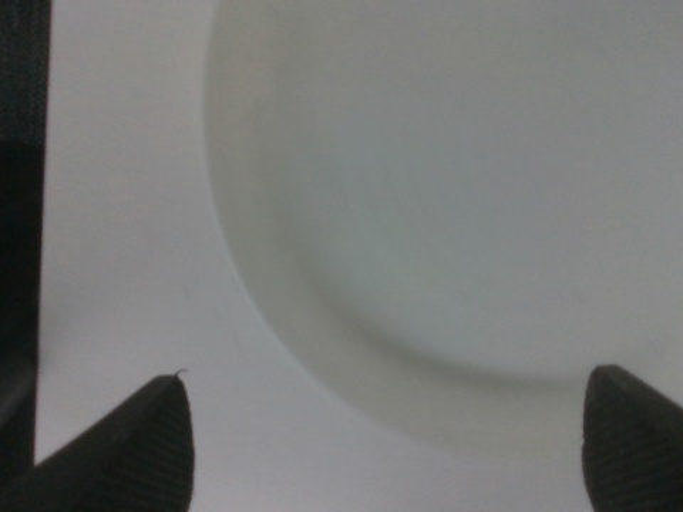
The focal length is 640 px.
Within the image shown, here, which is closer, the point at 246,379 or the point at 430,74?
the point at 430,74

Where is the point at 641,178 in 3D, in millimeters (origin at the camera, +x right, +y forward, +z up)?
(90, 190, 23)

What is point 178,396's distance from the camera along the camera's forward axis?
0.370 ft

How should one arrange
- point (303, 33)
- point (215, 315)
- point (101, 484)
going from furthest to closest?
point (215, 315) > point (303, 33) > point (101, 484)

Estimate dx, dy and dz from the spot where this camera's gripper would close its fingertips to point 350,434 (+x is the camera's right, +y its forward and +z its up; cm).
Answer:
(-0.6, 9.3, -2.9)

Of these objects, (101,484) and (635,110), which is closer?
(101,484)

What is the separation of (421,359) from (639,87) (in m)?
0.10

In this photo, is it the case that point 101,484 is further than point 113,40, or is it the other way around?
point 113,40

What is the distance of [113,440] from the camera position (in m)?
0.09

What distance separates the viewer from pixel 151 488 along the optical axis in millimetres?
101

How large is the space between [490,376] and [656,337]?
55 mm

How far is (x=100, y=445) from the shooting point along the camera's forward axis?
0.09m

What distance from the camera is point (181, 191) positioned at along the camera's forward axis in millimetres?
190

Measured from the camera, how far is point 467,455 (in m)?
0.21

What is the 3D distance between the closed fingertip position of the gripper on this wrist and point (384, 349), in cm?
8.1

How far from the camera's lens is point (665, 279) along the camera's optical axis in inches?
7.80

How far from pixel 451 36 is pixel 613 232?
0.252 ft

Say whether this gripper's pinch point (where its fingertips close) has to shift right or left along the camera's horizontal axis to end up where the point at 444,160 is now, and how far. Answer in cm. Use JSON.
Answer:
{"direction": "right", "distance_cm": 2.1}

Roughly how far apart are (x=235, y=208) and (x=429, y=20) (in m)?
0.07

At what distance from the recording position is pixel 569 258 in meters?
0.20

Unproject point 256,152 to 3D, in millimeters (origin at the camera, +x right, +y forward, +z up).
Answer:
(-24, 184, 29)

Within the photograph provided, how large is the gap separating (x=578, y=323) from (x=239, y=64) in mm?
128

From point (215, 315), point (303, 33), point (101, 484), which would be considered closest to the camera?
point (101, 484)

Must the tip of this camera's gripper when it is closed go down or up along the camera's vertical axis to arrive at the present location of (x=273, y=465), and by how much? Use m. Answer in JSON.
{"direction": "down", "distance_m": 0.040}

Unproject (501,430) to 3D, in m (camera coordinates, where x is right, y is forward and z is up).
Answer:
(0.052, 0.205, -0.056)

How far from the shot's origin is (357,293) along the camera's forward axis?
0.20m

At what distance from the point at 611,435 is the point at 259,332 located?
0.12 m
